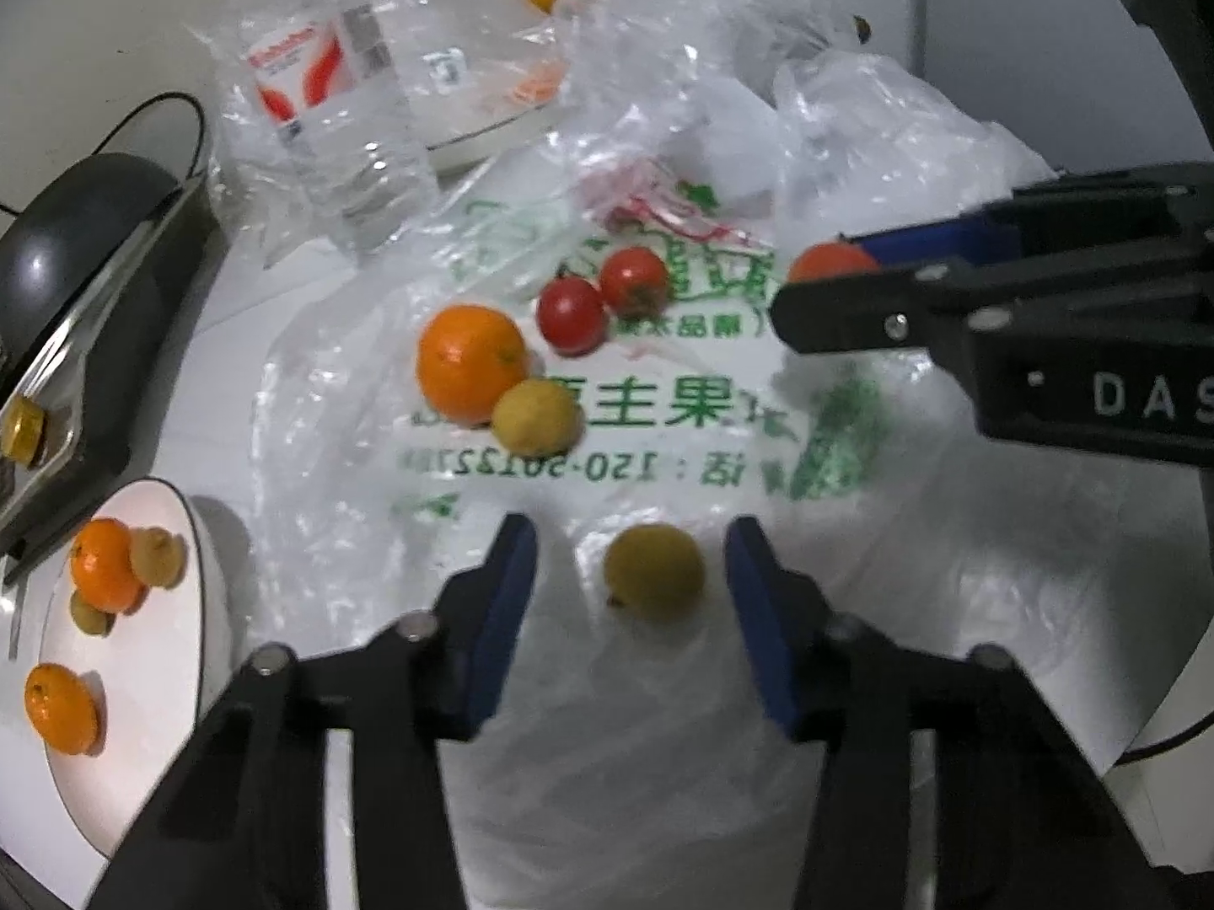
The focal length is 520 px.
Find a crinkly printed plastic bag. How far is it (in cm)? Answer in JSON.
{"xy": [715, 405], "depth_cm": 17.1}
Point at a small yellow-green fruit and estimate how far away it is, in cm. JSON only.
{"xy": [654, 572], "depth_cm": 11.9}
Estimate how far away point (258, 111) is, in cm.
23.0
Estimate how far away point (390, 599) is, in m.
0.136
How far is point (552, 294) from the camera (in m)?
0.186
